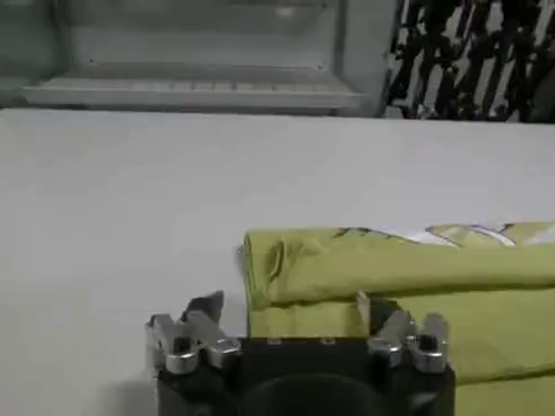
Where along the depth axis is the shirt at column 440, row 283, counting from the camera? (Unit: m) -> 0.253 metres
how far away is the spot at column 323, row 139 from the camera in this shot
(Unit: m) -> 0.519 metres
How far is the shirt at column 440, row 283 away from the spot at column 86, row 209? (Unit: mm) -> 287 millimetres
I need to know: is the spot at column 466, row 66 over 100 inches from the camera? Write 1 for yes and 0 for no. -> 0
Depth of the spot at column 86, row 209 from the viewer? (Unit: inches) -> 12.6 inches
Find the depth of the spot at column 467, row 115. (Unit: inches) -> 48.4 inches
